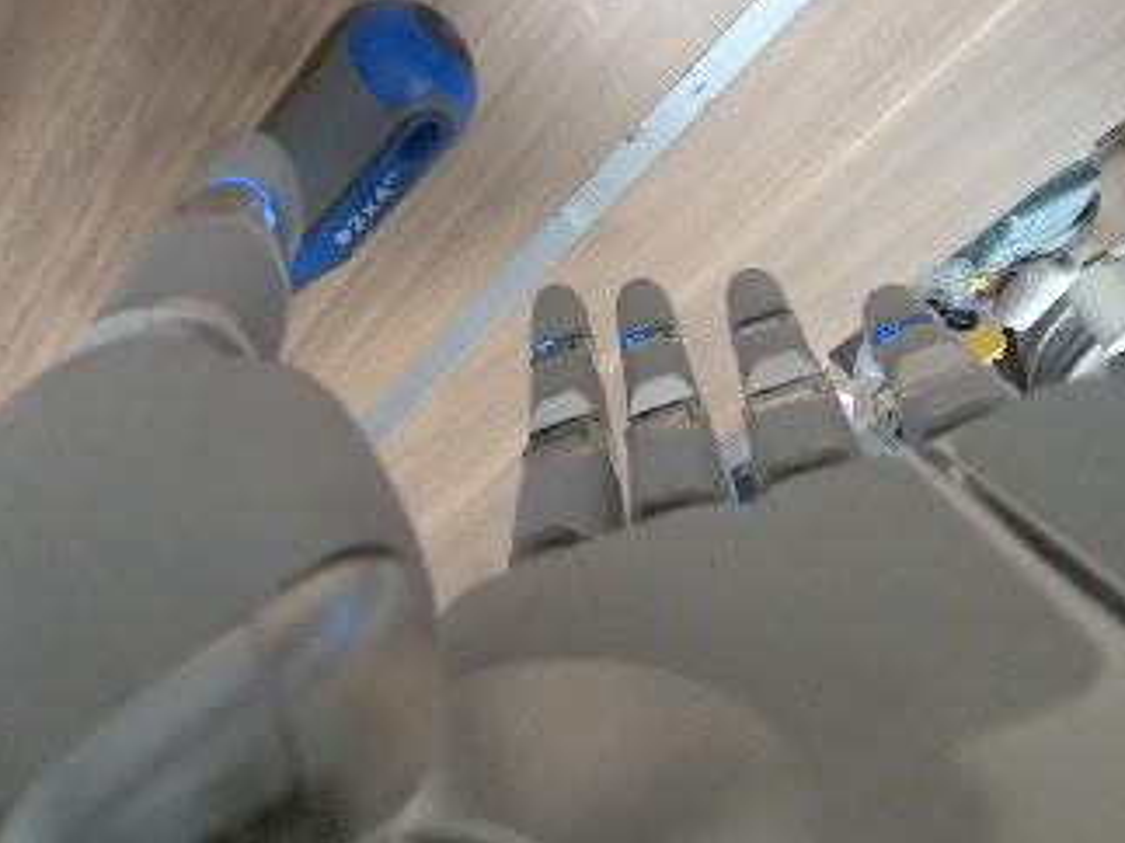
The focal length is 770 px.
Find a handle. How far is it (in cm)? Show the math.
Location: (357, 158)
Edge pixels: (295, 80), (409, 187)
Apparent size = √((409 − 295)² + (187 − 80)²) = 156 px
True size ≈ 3.3 cm
Depth = focal length × true size / apparent size = 770 × 3.3 / 156 = 16.3 cm
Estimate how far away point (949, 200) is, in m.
0.370
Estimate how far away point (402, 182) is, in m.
0.174
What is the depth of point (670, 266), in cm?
31.2
